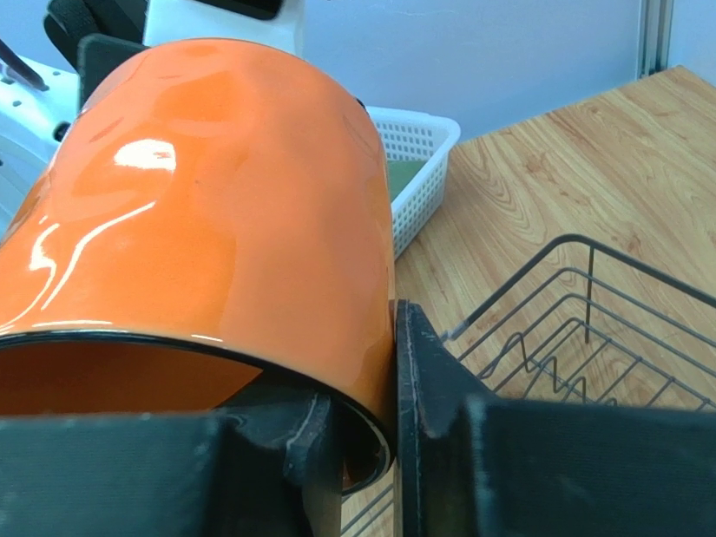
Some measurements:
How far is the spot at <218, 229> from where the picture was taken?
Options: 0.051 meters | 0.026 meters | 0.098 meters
0.098 meters

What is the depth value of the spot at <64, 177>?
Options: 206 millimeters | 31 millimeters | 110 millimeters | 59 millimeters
110 millimeters

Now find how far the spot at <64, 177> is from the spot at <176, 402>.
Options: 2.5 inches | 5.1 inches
2.5 inches

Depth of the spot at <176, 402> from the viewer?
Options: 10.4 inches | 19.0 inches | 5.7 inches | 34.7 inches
5.7 inches

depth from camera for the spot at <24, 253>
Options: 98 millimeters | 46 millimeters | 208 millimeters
98 millimeters

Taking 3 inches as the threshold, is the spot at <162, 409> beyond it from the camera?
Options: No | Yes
Yes

